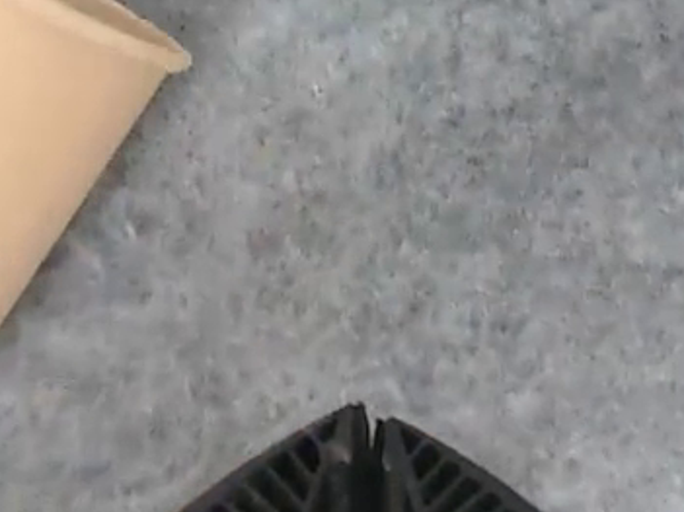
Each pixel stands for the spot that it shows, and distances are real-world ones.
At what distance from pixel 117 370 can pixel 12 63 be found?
88 mm

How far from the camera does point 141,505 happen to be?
210 mm

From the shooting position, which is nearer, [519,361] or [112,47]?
[112,47]

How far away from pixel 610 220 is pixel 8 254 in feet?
0.439

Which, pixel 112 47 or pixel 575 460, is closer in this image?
pixel 112 47

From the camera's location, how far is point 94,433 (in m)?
0.209

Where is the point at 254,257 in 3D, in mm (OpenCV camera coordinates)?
(-20, 1, 209)

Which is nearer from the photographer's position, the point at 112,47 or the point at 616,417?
the point at 112,47

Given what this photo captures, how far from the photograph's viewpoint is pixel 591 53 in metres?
0.209

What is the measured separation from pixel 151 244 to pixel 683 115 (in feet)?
0.430

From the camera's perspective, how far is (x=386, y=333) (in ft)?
0.692

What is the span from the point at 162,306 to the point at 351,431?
0.093 meters

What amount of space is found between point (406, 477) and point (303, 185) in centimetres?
10.5

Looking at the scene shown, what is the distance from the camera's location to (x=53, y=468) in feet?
0.686

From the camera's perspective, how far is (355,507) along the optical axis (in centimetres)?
12.2

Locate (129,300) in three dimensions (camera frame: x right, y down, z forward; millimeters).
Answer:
(-48, 10, 208)

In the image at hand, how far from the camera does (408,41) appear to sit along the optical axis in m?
0.207

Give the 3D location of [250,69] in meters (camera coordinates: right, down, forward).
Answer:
(-0.021, -0.043, 0.207)

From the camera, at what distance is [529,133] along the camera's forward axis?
0.210 metres

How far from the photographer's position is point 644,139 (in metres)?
0.211

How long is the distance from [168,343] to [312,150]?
0.056m
